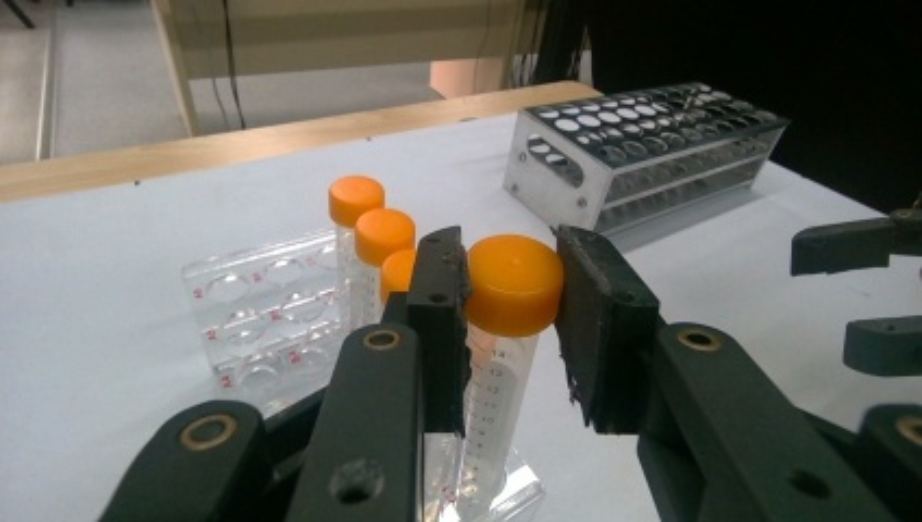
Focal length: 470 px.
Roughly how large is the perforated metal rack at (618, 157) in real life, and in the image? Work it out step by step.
Physical size ≈ 25.7 cm
Opposite edges: (504, 180), (777, 138)
Size in the image = √((777 - 504)² + (180 - 138)²) = 276 px
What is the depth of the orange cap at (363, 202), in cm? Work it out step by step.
Physical size ≈ 2.0 cm
Opposite edges: (329, 202), (383, 202)
Size in the image = 383 - 329 = 54 px
Depth = focal length · physical size / size in the image = 470 · 2.0 / 54 = 17.4 cm
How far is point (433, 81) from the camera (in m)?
2.427
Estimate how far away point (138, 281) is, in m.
0.289
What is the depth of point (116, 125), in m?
1.773
